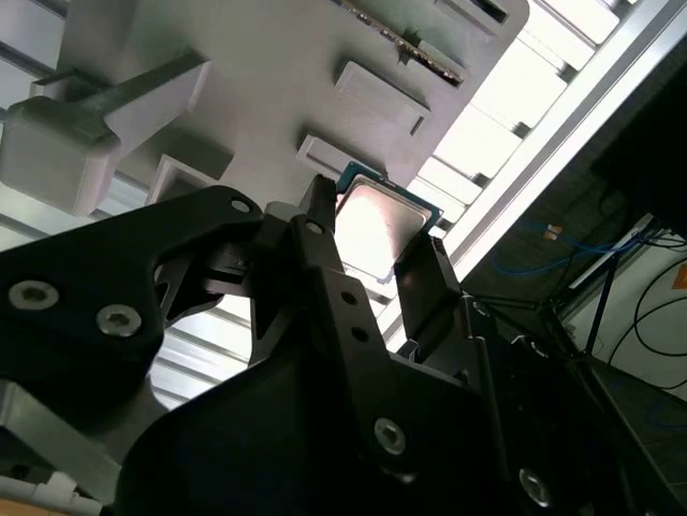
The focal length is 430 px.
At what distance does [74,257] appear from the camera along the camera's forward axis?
72mm

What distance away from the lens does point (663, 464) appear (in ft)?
6.191

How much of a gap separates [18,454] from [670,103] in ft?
4.455

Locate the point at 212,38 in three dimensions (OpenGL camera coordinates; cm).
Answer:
(-7.3, 12.1, -23.5)

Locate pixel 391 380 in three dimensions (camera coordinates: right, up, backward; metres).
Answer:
(0.009, -0.022, -0.074)

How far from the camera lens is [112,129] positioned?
150 mm

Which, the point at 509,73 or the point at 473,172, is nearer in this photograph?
the point at 509,73

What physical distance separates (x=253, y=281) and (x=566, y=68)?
0.240m

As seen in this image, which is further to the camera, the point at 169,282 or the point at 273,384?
the point at 169,282

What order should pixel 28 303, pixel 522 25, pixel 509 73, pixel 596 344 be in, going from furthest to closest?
1. pixel 596 344
2. pixel 509 73
3. pixel 522 25
4. pixel 28 303

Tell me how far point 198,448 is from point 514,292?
147.6 centimetres

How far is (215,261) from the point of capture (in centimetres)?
10.4

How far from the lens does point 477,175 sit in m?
0.288

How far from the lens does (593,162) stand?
1.158 metres

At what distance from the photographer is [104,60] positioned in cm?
24.2

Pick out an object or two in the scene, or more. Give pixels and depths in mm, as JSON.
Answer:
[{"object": "cpu", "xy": [378, 224], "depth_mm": 148}, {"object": "grey fixture plate", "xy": [267, 86], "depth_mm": 249}]

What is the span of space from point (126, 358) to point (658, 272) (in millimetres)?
1441

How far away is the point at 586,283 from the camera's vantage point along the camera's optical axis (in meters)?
1.201
